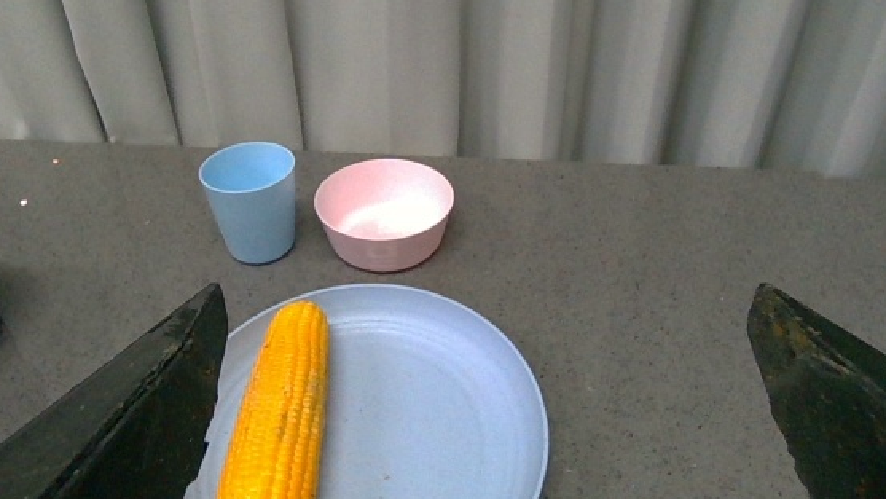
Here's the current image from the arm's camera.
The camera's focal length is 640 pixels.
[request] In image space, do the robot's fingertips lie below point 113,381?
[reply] no
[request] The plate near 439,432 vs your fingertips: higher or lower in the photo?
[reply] lower
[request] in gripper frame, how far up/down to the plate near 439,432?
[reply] 272 mm down
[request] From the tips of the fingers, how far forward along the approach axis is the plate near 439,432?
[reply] about 177 mm
